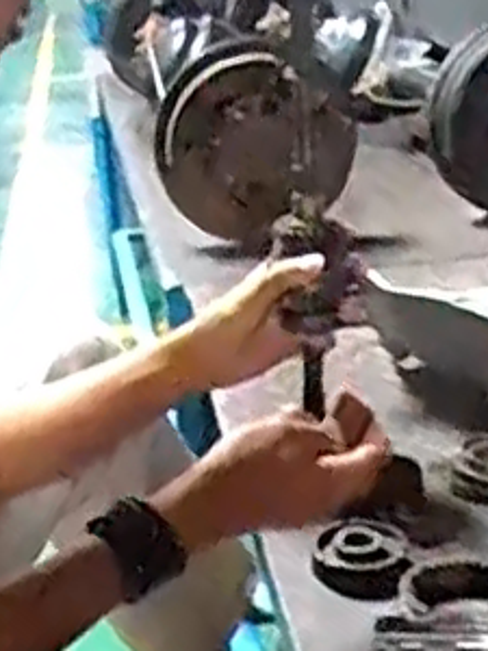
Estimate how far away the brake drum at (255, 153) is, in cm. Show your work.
Edges: (181, 67), (330, 205)
Physical size ~ 26.9 cm
Apparent size = sqrt((330 - 181)**2 + (205 - 67)**2) = 203 px
Focal length ~ 1240 px
Depth = focal length * physical size / apparent size = 1240 * 26.9 / 203 = 164.3 cm
